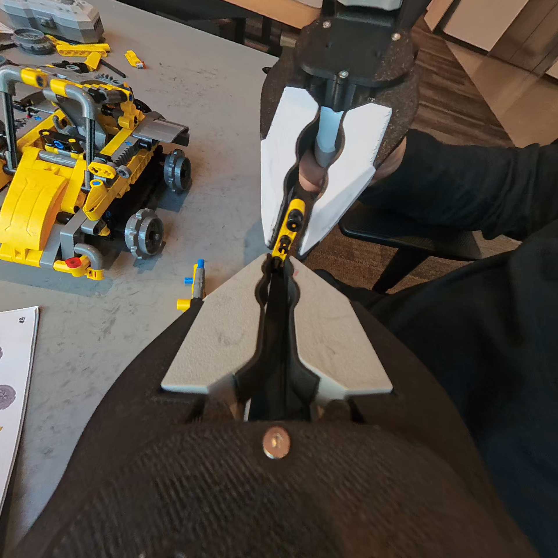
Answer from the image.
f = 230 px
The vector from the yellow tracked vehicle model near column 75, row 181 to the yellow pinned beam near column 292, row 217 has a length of 15.9 cm.
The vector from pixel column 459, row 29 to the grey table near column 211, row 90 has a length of 600.4 cm.
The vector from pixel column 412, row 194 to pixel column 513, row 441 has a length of 25.1 cm.
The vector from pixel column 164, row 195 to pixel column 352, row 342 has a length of 23.5 cm.
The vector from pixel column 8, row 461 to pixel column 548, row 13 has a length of 656.8 cm.
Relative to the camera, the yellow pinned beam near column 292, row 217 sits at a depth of 11.1 cm.
